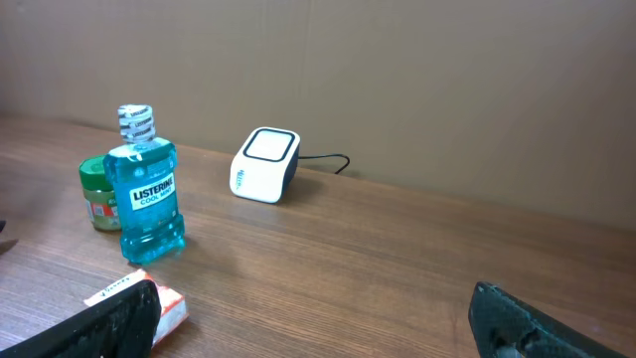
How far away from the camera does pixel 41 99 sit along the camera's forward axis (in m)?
0.80

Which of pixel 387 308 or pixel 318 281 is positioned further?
pixel 318 281

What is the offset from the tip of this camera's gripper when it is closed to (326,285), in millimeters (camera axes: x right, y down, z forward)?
(13, 87, 270)

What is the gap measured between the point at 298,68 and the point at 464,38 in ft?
0.95

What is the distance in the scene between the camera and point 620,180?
544 mm

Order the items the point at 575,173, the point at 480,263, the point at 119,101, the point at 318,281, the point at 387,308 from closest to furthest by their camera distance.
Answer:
the point at 387,308
the point at 318,281
the point at 480,263
the point at 575,173
the point at 119,101

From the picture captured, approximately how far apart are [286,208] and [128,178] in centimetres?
24.2

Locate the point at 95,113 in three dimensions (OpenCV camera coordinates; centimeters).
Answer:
(-53.0, -15.5, 77.4)

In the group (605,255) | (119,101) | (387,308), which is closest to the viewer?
(387,308)

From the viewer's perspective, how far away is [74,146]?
65.7cm

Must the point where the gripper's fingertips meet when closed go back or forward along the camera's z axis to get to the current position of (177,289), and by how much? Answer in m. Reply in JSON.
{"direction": "forward", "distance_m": 0.243}

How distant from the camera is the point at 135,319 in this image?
8.3 cm

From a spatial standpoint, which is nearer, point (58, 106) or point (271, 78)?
point (271, 78)

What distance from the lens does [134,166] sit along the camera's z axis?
32.1 cm

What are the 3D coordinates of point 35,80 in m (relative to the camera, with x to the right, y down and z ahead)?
(-0.682, -0.239, 0.779)

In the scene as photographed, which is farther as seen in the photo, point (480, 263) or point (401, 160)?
point (401, 160)

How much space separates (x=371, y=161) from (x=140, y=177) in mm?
431

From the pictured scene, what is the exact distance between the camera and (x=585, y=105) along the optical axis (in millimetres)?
515

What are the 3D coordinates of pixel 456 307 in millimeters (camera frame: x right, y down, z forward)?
(156, 143, 352)

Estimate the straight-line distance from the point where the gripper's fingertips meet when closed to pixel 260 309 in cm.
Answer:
25.6

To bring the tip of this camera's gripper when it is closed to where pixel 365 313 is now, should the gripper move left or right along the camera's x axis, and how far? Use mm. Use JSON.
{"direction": "right", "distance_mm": 52}

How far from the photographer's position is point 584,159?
54.6 cm

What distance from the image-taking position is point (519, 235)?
504 millimetres

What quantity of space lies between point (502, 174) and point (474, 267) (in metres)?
0.25

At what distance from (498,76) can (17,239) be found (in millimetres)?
722

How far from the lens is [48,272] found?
1.118 feet

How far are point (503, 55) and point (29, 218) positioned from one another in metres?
0.74
